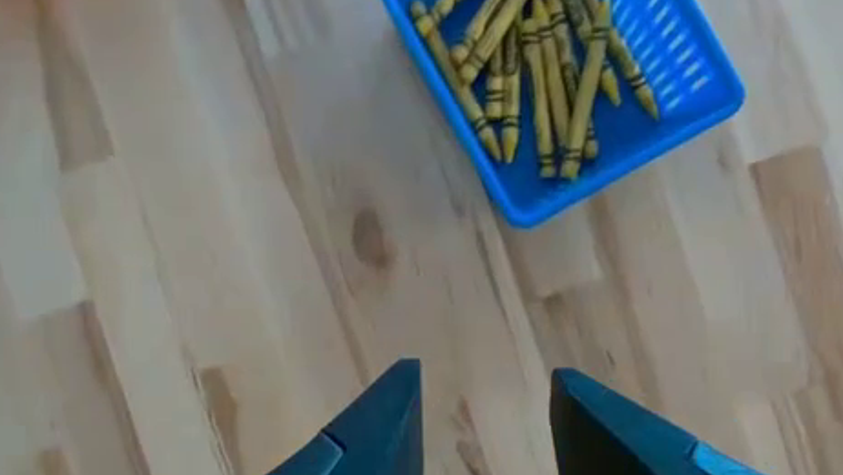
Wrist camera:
Query: how far to the yellow crayon at (599, 46) from the fingertips
Result: 23.5cm
Query: How far would my fingertips travel in a straight line to get to the blue basket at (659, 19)?
Result: 22.9cm
